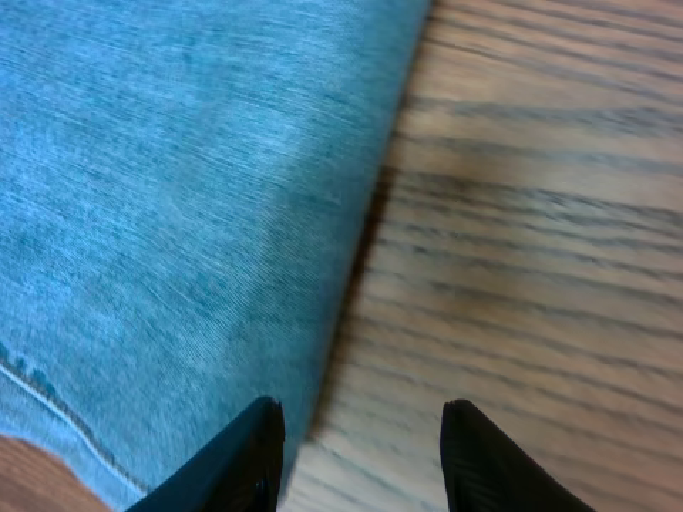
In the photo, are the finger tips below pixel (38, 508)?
No

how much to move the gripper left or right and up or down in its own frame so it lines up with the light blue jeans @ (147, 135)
Left 70 millimeters, then up 44 millimeters

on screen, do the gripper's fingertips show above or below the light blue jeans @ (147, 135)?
Below

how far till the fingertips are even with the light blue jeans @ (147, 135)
80 millimeters

